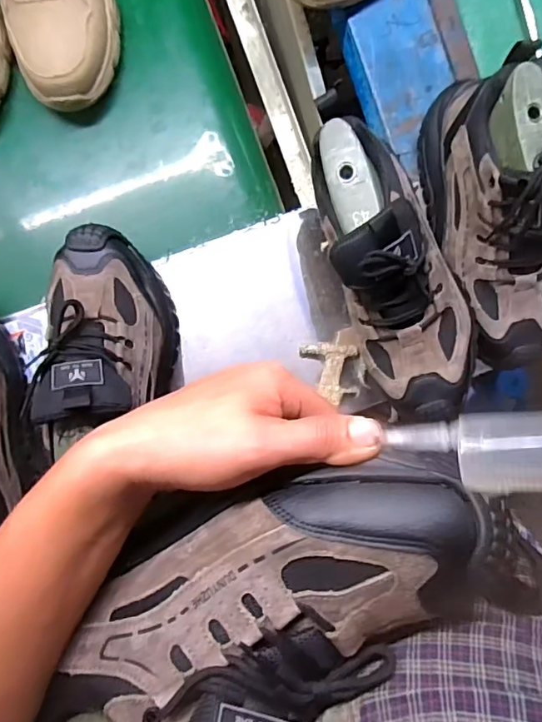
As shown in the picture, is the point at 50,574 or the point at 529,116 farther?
the point at 529,116

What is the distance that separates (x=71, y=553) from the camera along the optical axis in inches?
9.64

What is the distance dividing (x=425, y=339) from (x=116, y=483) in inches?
12.43

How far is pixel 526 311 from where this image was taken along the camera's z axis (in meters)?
0.516

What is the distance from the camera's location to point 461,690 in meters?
0.235

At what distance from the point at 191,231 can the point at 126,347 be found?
0.172 metres

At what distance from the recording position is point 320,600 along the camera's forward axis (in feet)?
0.783

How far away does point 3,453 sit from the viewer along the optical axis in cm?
49.2

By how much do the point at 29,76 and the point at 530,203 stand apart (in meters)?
0.502

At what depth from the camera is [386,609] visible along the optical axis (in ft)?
0.785

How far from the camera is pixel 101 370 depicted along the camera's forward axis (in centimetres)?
42.9

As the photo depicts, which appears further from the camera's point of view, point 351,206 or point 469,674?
point 351,206

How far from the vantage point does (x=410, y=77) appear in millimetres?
582

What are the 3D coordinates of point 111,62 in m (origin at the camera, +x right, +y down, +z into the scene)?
(-0.170, -0.321, 0.542)

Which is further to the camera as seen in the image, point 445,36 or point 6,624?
point 445,36

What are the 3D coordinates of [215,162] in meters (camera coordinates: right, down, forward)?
(-0.063, -0.226, 0.575)

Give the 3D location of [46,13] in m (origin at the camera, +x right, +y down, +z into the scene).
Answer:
(-0.219, -0.339, 0.494)

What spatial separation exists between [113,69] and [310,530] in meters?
0.536

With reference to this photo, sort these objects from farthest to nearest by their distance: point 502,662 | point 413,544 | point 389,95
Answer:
point 389,95 → point 502,662 → point 413,544

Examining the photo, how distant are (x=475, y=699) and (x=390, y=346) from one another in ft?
0.952

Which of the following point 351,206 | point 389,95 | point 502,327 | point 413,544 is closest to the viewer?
point 413,544

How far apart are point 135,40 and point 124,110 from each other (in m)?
0.077

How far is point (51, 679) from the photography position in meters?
0.269
